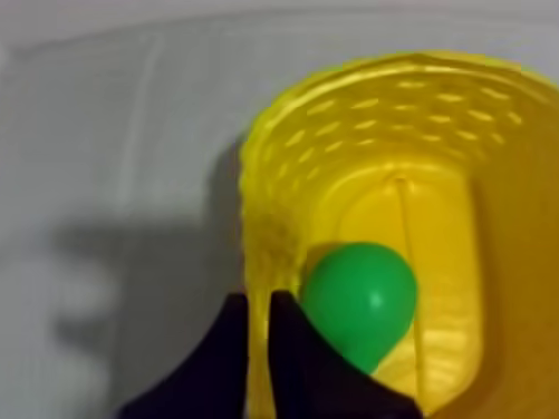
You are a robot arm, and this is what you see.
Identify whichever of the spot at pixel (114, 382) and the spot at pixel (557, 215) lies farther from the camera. spot at pixel (114, 382)
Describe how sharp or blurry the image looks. Blurry and soft
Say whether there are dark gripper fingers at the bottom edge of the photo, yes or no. Yes
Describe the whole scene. A yellow basket with small holes in its side sits on a pale grey surface, with a shiny green rounded object inside it. Two dark gripper fingers reach in from the bottom edge, on either side of the basket's rim. A shadow falls on the surface to the left.
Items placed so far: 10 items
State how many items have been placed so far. 10 items
